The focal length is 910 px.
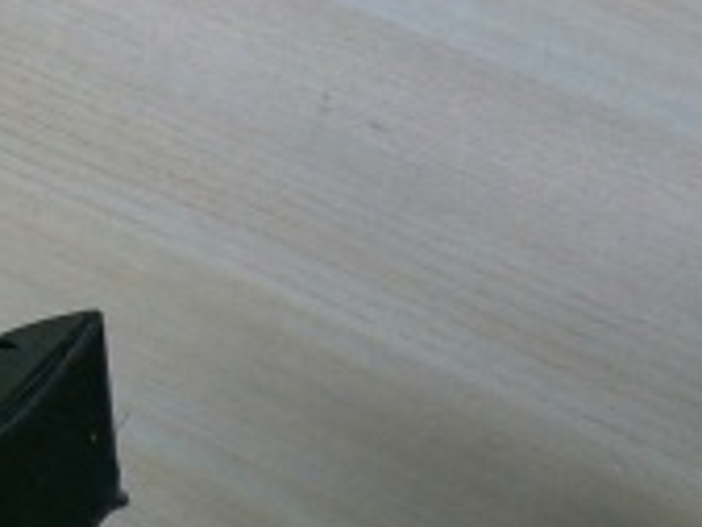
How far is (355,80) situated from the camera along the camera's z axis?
0.501 ft

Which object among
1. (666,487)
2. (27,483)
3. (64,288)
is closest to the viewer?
(27,483)

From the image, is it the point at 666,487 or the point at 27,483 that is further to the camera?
the point at 666,487

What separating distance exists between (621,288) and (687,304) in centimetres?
1.0

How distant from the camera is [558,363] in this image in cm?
13.6

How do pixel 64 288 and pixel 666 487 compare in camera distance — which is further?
pixel 64 288

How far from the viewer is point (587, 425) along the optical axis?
132mm

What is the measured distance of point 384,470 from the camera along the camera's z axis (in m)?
0.134

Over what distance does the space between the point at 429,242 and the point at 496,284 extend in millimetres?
12

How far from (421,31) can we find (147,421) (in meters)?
0.078

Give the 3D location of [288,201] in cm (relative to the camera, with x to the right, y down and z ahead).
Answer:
(-1.0, -1.0, 14.8)

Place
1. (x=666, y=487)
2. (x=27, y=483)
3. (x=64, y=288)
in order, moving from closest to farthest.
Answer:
(x=27, y=483)
(x=666, y=487)
(x=64, y=288)

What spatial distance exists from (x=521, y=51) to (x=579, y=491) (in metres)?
0.072

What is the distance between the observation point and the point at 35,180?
0.155 meters

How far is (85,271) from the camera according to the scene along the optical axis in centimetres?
14.9

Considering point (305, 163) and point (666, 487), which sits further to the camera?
point (305, 163)

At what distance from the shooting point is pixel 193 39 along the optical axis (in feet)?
0.521

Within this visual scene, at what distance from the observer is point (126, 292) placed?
0.147 meters

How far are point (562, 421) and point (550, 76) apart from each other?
0.057m

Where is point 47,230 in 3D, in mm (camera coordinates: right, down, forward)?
(-50, -5, 152)

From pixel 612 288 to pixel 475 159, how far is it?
30 millimetres

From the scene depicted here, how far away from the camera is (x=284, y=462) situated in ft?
0.448

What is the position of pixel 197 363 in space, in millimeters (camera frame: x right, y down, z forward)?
(-24, 16, 142)
